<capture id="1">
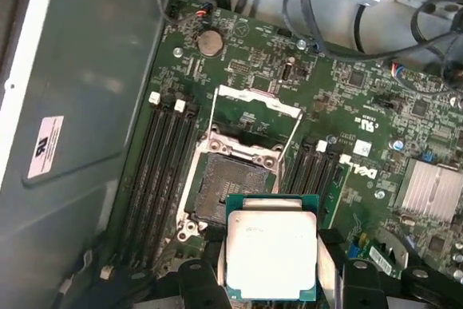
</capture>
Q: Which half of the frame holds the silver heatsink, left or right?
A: right
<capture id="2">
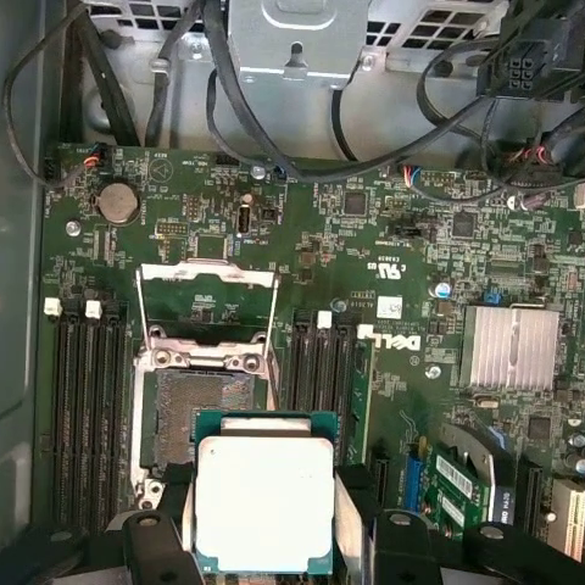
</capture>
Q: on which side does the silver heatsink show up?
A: right
